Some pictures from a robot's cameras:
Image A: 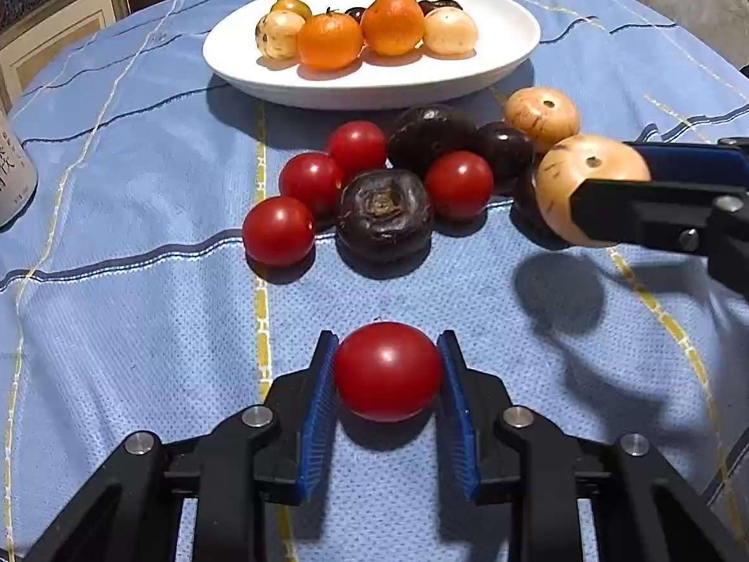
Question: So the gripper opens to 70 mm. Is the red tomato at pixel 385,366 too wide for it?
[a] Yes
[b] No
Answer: b

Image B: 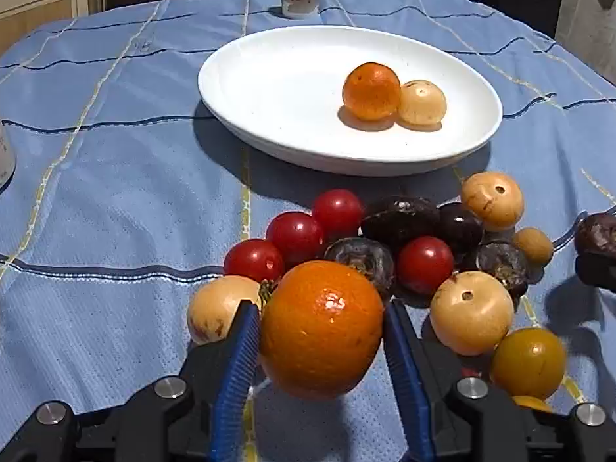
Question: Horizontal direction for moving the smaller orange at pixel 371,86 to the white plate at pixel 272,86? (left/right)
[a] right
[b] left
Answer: b

